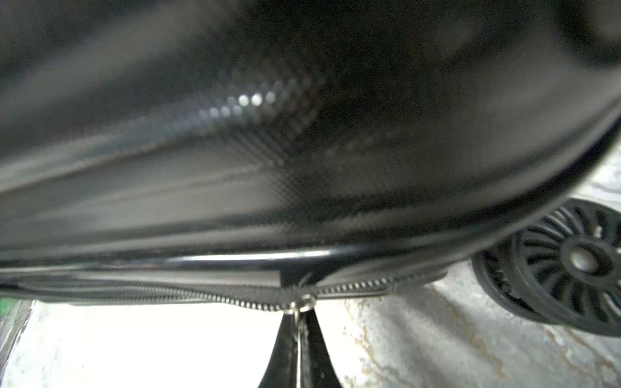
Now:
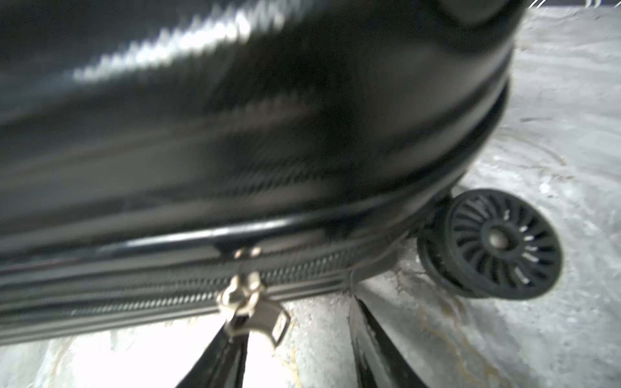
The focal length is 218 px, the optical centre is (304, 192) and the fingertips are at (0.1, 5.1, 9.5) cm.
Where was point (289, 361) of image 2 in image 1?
[361, 339]
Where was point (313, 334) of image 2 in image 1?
[386, 314]
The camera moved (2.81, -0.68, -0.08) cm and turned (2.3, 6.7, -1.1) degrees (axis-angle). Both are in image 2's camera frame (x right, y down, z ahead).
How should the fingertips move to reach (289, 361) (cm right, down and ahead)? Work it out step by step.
Same point in image 1: (361, 339)
Lens distortion: small
With the camera's turn undone = (361, 339) rotated by (-2.3, -6.7, 1.1) degrees = (333, 349)
Shift in x = 333 − 289 = 44 px
Pixels from centre = 333 − 304 = 29 px
Depth = (focal length × move right − pixels from centre × move ahead) / shift = (218 × 2.81 − 29 × (-0.08)) / 44 = (612.58 − (-2.32)) / 44 = 614.9 / 44 = 14.0 cm
Right of the camera ≈ -0.9 cm
Down from the camera ≈ 10.2 cm
Offset = (right, down, depth) − fingertips = (-0.9, 10.2, 14.0) − (0.1, 5.1, 9.5) = (-1.0, 5.1, 4.5) cm
Between the fingers? no
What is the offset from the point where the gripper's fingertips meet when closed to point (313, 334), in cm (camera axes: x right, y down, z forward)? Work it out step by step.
Same point in image 1: (386, 314)
Lens distortion: small
With the camera's turn undone = (386, 314) rotated by (-2.3, -6.7, 1.1) degrees = (357, 322)
Shift in x = 357 − 313 = 44 px
Pixels from centre = 357 − 304 = 53 px
Depth = (focal length × move right − pixels from centre × move ahead) / shift = (218 × 2.81 − 53 × (-0.08)) / 44 = (612.58 − (-4.24)) / 44 = 616.82 / 44 = 14.0 cm
Right of the camera ≈ 0.6 cm
Down from the camera ≈ 8.5 cm
Offset = (right, down, depth) − fingertips = (0.6, 8.5, 14.0) − (0.1, 5.1, 9.5) = (0.5, 3.4, 4.5) cm
Between the fingers? no
